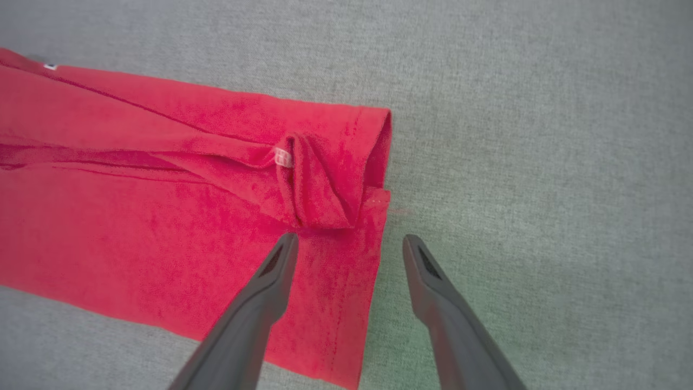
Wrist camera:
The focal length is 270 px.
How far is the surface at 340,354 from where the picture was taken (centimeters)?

Approx. 12.2 centimeters.

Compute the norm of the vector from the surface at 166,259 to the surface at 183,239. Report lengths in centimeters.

Approx. 1.4 centimeters.

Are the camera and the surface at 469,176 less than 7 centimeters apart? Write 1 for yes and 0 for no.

0

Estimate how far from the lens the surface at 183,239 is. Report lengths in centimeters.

Approx. 13.6 centimeters.

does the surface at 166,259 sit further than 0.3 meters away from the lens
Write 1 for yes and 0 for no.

0

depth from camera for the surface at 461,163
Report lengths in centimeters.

Approx. 14.0 centimeters.

